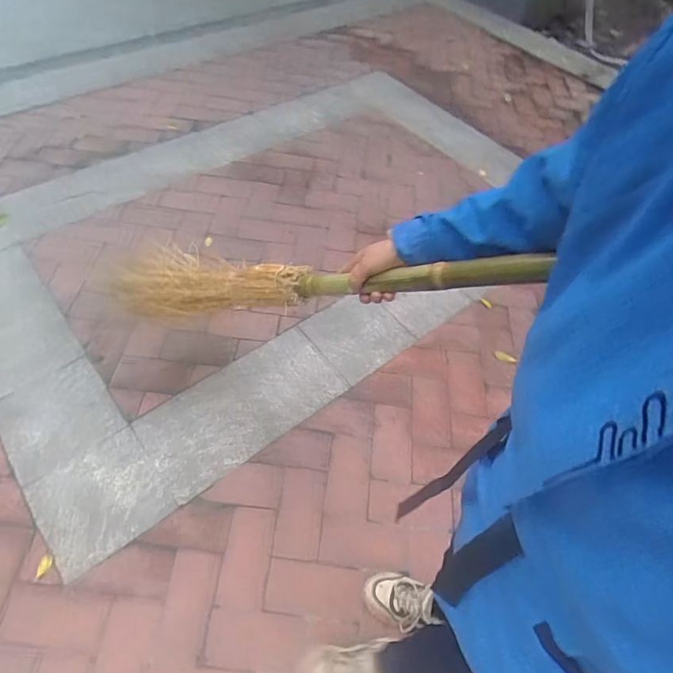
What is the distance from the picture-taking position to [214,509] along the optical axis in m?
1.222

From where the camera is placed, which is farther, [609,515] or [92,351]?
[92,351]

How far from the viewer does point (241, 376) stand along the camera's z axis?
4.735 ft

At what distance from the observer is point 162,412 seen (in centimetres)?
136.8

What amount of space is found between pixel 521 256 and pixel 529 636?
35.2cm

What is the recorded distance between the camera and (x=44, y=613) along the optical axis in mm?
1061

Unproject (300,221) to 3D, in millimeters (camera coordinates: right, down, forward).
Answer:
(-149, -477, 1883)

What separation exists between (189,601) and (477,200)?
1117mm

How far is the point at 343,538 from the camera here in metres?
1.195

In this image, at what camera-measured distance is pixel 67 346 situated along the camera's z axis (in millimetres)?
1497

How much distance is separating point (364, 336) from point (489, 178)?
1293 mm

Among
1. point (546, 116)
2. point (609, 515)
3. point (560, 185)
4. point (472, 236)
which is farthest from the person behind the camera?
point (546, 116)

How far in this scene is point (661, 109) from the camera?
9.51 inches

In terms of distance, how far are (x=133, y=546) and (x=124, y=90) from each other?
7.368ft

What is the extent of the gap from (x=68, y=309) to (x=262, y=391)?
775 millimetres

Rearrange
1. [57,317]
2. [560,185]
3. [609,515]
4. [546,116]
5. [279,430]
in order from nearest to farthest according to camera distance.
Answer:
[609,515]
[560,185]
[279,430]
[57,317]
[546,116]

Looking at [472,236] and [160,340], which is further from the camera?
[160,340]

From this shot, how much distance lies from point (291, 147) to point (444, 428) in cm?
153.6

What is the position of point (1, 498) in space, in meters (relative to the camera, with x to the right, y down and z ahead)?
(-0.888, 0.427, 1.196)

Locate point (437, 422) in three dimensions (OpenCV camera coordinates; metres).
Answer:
(0.304, 0.260, 1.385)

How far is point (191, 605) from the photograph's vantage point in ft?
3.614

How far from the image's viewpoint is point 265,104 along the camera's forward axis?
2396 millimetres

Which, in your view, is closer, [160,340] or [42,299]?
[160,340]
